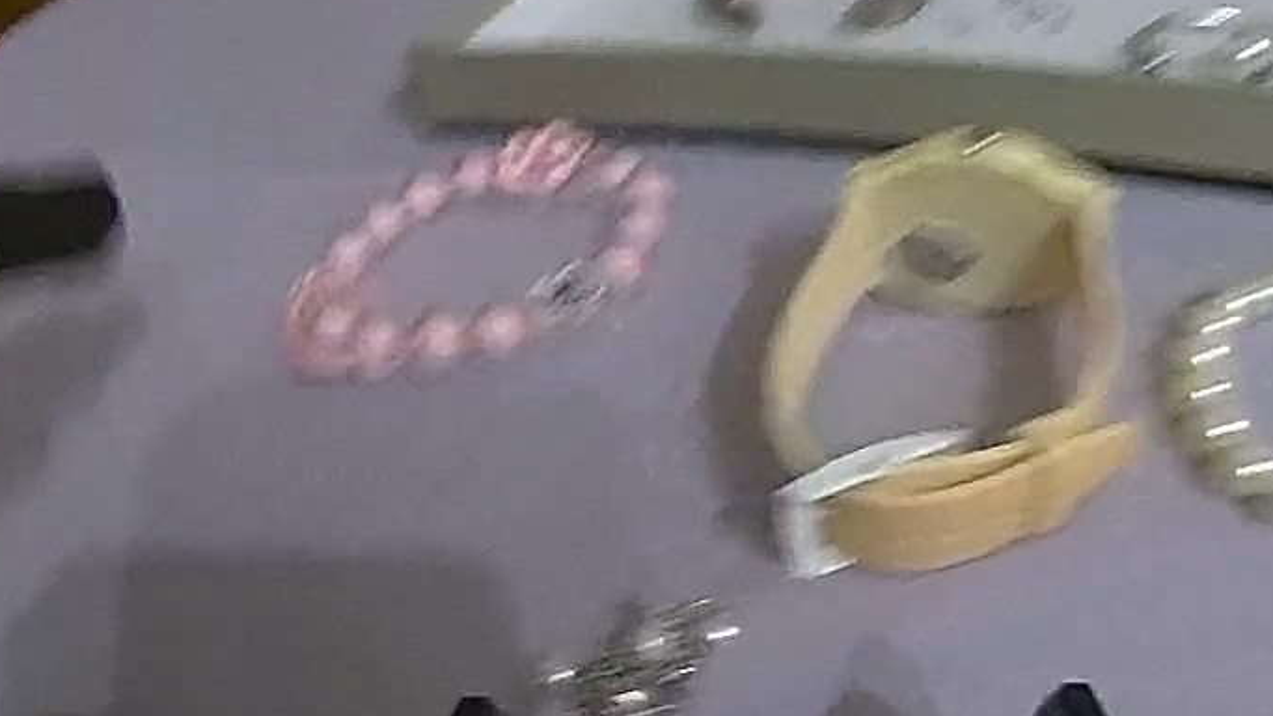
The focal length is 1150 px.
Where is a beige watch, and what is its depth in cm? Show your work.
Location: (960, 219)
Edge pixels: (764, 365), (1123, 334)
Span in the image = sqrt((1123 - 764)**2 + (365 - 334)**2) = 360 px
Real span ~ 5.7 cm
Depth = focal length * real span / span in the image = 1150 * 5.7 / 360 = 18.2 cm
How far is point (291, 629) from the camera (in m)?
0.18
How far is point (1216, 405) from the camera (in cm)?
18.4
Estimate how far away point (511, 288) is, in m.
0.24
